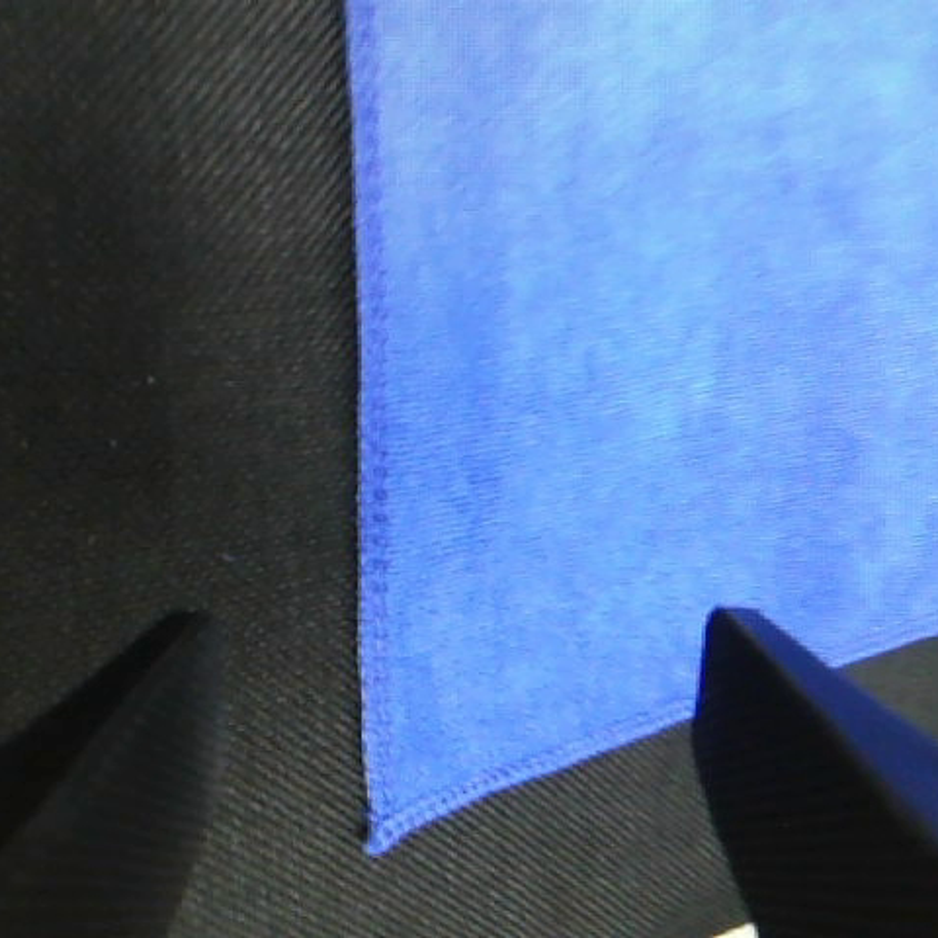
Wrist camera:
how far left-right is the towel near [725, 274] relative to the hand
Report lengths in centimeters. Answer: right: 5.9 centimeters
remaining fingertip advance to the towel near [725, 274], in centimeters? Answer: 10.4 centimeters
